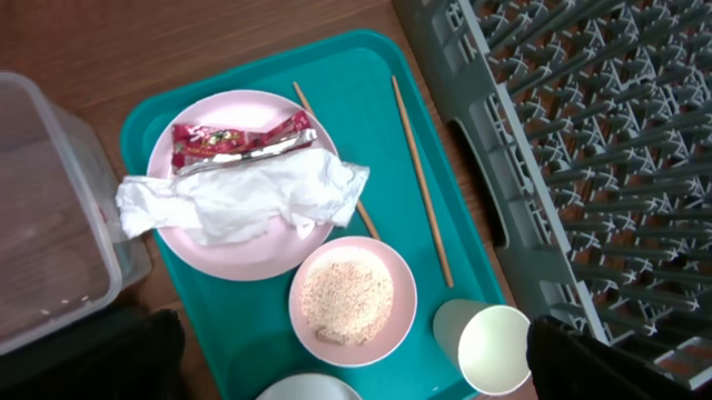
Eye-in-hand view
**If a scanner swept across the photo starting from its left edge, which would it reach first, the small white cup seen at (492,347) or the red-and-white wrapper seen at (239,138)?
(1) the red-and-white wrapper (2) the small white cup**
1

**If a divider were set up midway between the small white cup seen at (492,347) and the red-and-white wrapper seen at (239,138), which compartment would the small white cup seen at (492,347) end up in, from the camera's view: left or right?
(1) left (2) right**
2

**If the pink plate seen at (190,238) were knocked straight sideways toward the farther of the photo's left and right edges, which edge would it head for, left or right?
(1) right (2) left**
1

